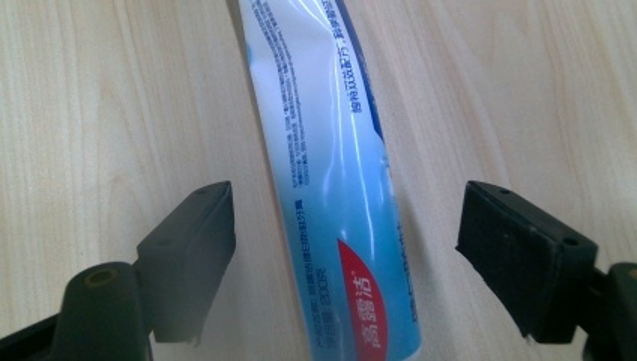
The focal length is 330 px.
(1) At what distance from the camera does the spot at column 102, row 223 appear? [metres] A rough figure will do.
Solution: Its depth is about 0.14 metres.
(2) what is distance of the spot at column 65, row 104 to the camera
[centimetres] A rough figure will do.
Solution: 14 centimetres from the camera.
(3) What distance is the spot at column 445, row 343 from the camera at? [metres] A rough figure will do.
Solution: That's 0.13 metres.
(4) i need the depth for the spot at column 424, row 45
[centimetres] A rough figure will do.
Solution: I'd say 15 centimetres.
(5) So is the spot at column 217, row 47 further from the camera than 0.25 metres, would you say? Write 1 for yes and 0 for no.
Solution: 0
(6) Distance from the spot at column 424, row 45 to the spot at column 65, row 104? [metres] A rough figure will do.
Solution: My estimate is 0.16 metres.
